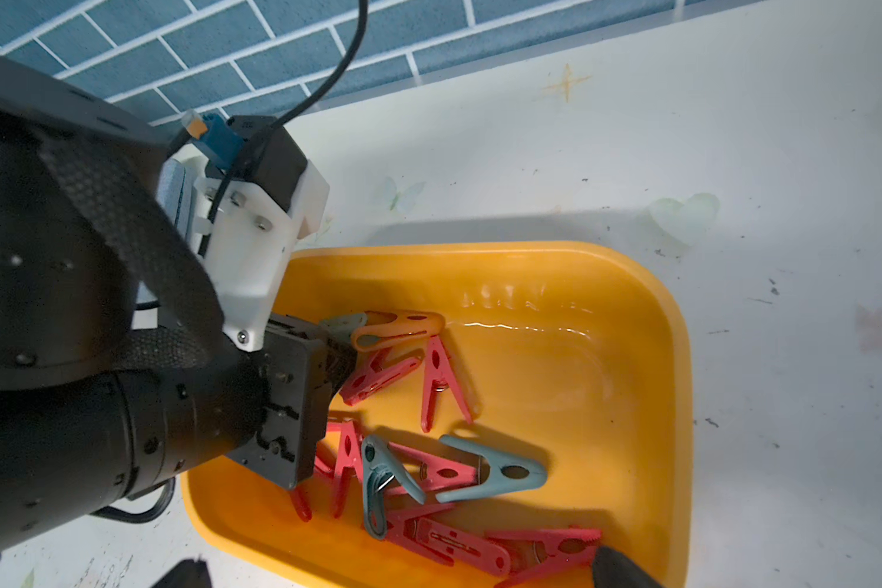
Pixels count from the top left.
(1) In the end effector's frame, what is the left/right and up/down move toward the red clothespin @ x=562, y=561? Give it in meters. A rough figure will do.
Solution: The in-plane displacement from the gripper axis to the red clothespin @ x=562, y=561 amounts to 0.08 meters right and 0.09 meters down.
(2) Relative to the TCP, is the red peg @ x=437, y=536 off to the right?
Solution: yes
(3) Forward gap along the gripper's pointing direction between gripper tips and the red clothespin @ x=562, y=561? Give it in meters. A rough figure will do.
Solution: Approx. 0.07 meters.
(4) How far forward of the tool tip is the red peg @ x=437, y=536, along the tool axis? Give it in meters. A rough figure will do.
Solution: Estimated 0.09 meters.
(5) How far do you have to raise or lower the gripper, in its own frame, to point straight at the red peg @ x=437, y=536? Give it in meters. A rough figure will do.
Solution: The up/down move of the end effector in its own frame that lines it up with the red peg @ x=437, y=536 is 0.10 meters down.
